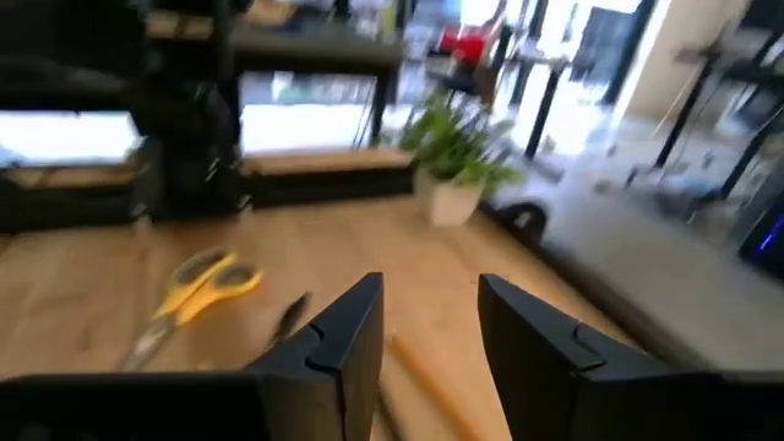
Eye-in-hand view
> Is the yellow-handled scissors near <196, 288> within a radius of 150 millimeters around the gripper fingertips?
No
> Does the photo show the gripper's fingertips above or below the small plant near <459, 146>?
Below
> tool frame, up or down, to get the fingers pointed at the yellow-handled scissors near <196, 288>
Down
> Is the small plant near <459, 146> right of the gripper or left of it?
Right
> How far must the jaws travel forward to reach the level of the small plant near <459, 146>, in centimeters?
36.0 centimeters
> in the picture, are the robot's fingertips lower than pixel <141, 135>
Yes
